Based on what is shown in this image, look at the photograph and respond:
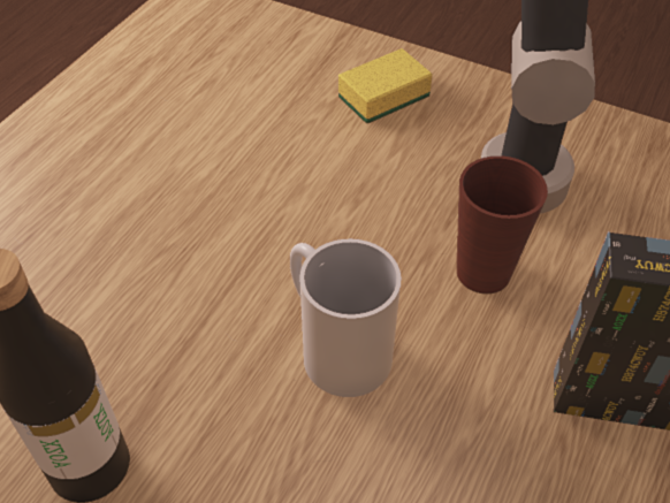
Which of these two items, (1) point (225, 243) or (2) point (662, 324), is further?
(1) point (225, 243)

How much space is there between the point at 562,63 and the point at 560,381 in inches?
9.91

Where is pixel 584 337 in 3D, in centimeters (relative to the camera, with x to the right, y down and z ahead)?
(17.3, 6.0, 56.0)

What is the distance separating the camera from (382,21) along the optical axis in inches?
102.99

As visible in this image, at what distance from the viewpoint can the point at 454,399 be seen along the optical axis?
0.64m

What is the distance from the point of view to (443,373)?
2.166ft

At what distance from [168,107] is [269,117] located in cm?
11.1

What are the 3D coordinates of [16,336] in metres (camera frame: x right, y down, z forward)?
(-0.178, 0.048, 0.454)

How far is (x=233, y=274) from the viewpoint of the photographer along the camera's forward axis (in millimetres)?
726

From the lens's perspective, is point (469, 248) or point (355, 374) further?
point (469, 248)

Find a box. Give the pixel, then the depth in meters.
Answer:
[639,334], 0.544 meters

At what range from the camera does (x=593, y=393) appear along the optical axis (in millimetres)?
606

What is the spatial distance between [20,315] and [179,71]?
0.53m

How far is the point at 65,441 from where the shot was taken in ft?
1.71

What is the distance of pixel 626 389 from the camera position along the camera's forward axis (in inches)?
23.43

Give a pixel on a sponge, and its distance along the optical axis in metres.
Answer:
[385, 85], 0.851 metres

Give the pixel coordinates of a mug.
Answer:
(347, 288)

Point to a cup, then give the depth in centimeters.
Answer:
[490,233], 64.1 centimeters

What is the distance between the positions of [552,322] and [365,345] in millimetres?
192

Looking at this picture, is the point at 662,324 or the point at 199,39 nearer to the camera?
the point at 662,324

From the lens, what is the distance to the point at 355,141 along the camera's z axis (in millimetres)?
842
